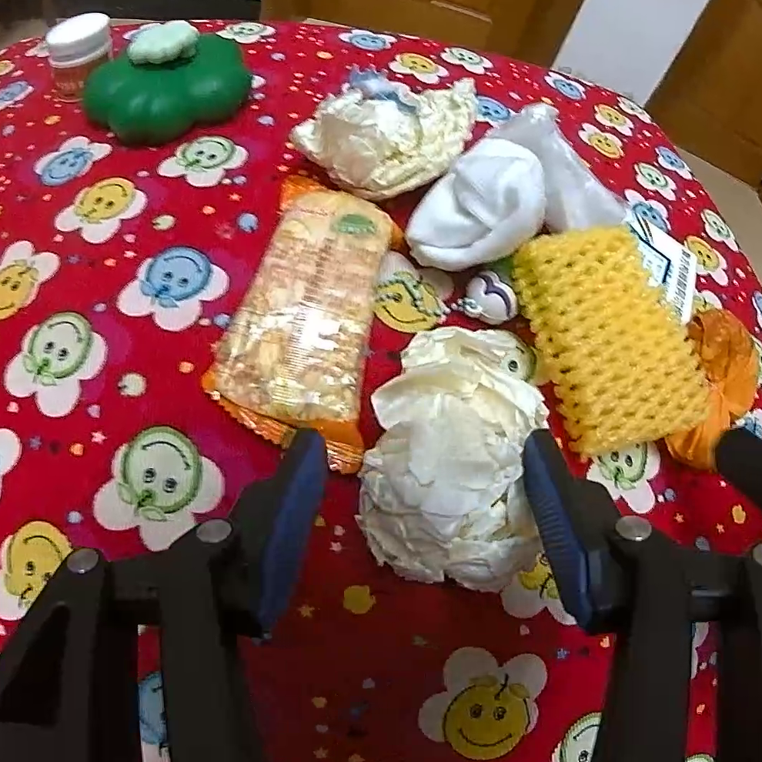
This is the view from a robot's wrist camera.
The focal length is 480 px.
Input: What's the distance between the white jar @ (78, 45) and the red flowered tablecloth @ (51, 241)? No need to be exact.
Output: About 12 centimeters.
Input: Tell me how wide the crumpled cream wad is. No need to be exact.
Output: About 4 centimeters.
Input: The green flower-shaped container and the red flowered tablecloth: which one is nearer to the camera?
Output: The red flowered tablecloth.
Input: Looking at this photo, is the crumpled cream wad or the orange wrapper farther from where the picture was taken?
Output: The orange wrapper.
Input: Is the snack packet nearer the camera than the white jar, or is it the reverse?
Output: The snack packet.
